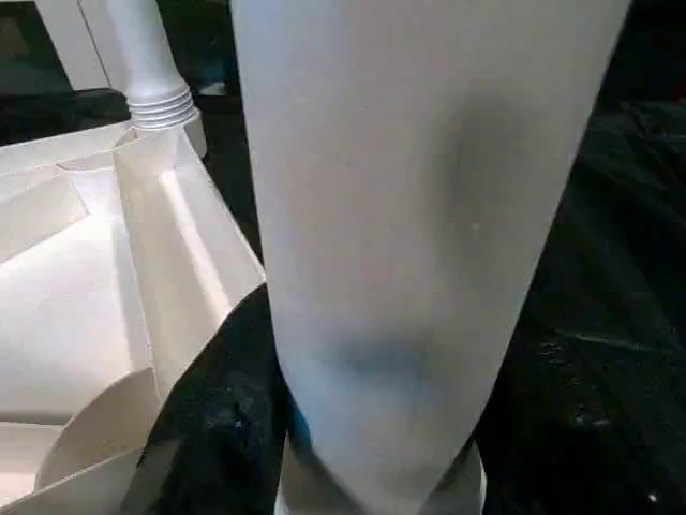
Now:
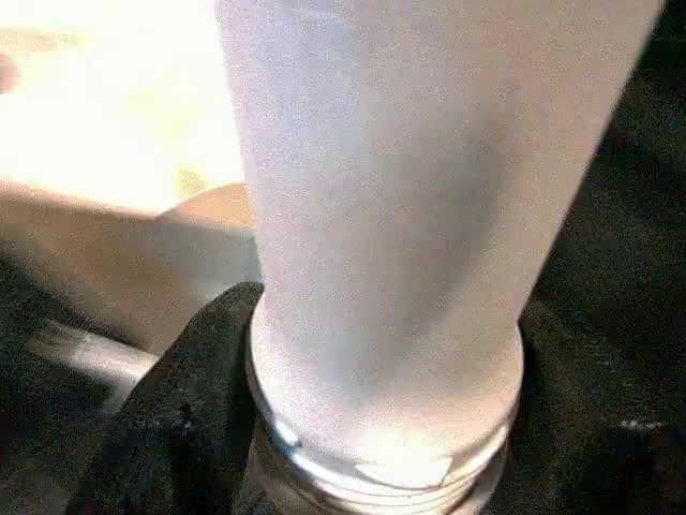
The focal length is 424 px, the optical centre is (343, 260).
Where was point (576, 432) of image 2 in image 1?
on the gripper
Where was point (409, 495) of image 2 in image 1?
out of view
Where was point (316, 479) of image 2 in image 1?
out of view
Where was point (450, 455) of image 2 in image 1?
out of view
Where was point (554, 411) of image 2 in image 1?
on the gripper
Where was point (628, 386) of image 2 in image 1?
on the gripper
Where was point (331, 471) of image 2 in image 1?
out of view
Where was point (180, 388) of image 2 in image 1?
on the gripper
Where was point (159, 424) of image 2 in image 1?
on the gripper
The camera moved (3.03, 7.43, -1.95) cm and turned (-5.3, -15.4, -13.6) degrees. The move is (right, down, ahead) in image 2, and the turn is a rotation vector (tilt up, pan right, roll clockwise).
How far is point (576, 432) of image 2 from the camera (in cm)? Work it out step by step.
Match in image 1: it moves with the camera, so can't triangulate
Depth ≈ 6.3 cm
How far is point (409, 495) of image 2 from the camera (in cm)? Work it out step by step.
Match in image 1: out of view, so can't triangulate
Depth ≈ 7.7 cm
